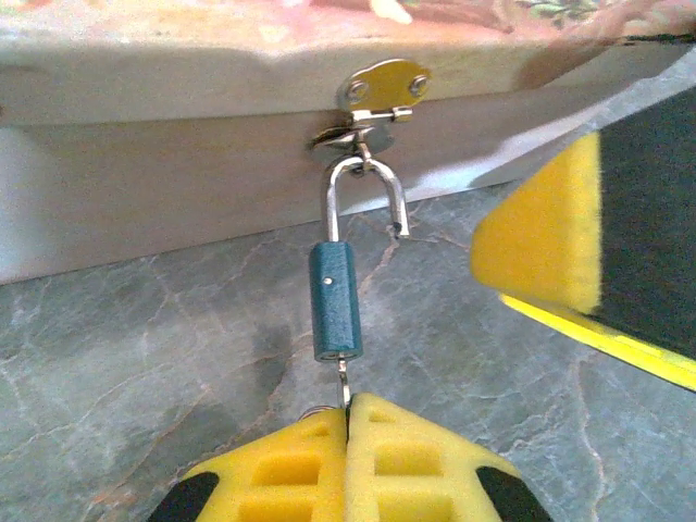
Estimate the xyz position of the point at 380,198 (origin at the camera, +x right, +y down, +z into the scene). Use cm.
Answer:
(1.4, -2.4, 16.2)

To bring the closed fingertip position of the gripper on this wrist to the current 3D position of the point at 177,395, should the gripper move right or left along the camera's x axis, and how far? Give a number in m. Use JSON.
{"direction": "left", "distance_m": 0.049}

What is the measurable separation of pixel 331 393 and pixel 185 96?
0.100 meters

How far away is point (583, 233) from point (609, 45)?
0.060 metres

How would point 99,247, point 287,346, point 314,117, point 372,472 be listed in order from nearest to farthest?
point 372,472 → point 314,117 → point 99,247 → point 287,346

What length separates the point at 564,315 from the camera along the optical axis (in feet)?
0.285

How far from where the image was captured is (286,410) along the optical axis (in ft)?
0.434

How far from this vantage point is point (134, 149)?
0.270 ft

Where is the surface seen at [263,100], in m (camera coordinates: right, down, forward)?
(-0.015, -0.030, 0.078)

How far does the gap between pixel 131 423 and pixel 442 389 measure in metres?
0.100

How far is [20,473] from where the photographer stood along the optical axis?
0.106 metres

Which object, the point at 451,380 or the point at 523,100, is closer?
the point at 523,100

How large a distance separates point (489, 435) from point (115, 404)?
0.122m

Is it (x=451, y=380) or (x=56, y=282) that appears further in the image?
(x=451, y=380)

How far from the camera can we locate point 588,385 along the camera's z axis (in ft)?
0.570

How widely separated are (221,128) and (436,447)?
0.233 feet

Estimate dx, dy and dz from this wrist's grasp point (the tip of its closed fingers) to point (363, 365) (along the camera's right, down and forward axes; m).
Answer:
(0.006, 0.001, 0.052)

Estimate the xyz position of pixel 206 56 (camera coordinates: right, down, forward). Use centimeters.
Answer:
(-2.1, -3.1, 6.5)

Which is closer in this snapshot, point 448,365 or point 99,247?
point 99,247

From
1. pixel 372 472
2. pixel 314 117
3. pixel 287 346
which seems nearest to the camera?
pixel 372 472

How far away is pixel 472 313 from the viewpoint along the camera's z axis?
0.551 feet

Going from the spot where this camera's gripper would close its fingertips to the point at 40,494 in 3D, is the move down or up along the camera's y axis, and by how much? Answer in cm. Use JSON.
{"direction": "down", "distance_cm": 2.3}

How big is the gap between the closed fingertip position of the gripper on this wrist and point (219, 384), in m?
0.052

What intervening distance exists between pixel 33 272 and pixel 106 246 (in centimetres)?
2.2

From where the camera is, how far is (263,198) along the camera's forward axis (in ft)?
0.407

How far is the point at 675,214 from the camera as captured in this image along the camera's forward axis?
69 mm

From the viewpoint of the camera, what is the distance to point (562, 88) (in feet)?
0.405
